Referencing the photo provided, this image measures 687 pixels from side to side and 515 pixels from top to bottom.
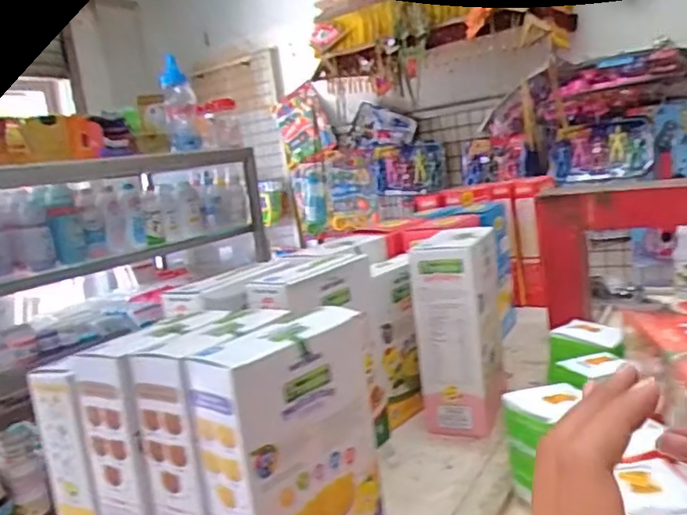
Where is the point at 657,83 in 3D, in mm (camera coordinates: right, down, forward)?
(877, -486, 1689)

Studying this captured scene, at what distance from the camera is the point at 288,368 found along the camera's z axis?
0.313 metres

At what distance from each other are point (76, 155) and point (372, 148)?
1130mm

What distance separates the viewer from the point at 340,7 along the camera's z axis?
6.471 ft

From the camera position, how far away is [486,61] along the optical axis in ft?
5.705

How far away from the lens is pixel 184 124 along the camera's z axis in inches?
72.20

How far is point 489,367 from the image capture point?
536 millimetres

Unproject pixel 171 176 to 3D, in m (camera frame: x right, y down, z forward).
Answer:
(-0.630, -0.297, 2.219)

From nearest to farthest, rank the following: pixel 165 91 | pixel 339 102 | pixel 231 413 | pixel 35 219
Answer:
pixel 231 413 < pixel 35 219 < pixel 165 91 < pixel 339 102

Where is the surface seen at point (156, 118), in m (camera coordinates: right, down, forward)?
(-0.535, -0.396, 1.725)

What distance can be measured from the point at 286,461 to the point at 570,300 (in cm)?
35.7

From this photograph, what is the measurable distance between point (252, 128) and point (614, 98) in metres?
1.562

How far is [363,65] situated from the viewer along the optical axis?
6.293 feet

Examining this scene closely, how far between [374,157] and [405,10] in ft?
1.998

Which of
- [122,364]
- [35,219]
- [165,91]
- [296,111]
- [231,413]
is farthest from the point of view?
[296,111]

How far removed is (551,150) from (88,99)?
1.964 meters

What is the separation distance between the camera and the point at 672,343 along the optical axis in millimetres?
344

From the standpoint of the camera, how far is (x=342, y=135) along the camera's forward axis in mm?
2345

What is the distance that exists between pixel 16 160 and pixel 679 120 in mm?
1750

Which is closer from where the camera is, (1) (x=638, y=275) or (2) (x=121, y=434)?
(2) (x=121, y=434)

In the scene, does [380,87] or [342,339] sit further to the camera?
[380,87]

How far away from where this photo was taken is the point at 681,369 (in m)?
0.315

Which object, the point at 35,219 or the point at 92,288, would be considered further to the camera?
the point at 92,288
